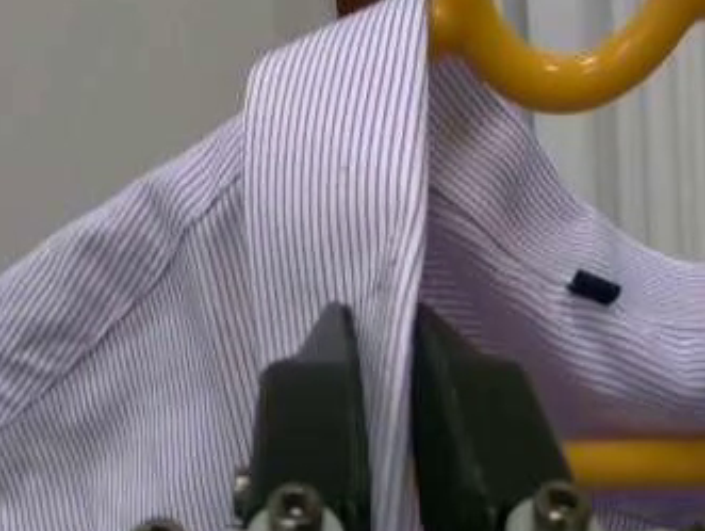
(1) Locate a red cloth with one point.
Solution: no red cloth in view
